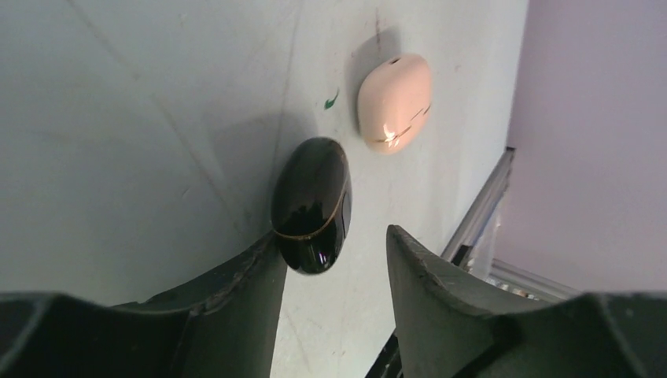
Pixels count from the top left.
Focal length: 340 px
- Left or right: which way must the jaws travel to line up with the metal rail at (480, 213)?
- right
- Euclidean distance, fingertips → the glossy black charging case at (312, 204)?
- 0.03 meters
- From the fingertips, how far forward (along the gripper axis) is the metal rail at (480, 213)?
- 0.20 meters
